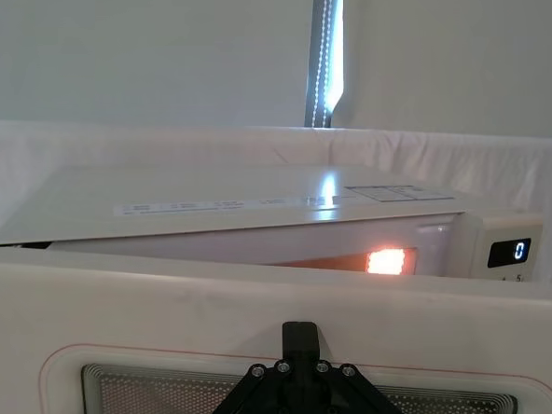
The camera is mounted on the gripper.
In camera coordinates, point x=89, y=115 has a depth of 70 cm.
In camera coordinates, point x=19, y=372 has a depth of 18 cm.
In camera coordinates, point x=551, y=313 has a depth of 18 cm.
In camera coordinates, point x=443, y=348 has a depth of 18 cm.
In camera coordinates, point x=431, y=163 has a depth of 70 cm.
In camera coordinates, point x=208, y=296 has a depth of 18 cm.
